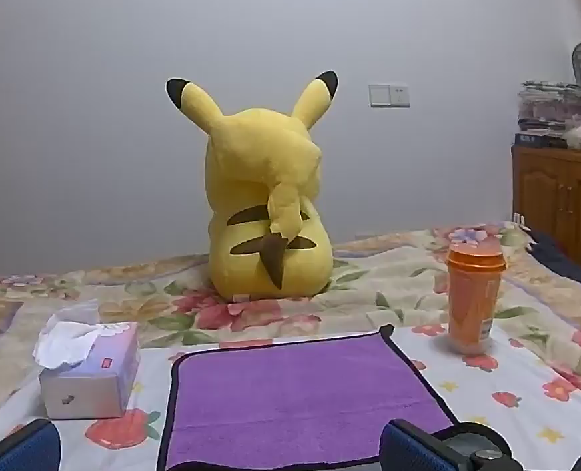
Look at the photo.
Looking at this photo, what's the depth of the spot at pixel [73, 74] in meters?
~1.63 metres
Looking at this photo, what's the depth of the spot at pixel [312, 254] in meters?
~0.87 metres
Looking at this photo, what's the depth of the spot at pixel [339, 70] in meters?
~1.81 metres
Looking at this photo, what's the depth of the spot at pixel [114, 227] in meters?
~1.76 metres
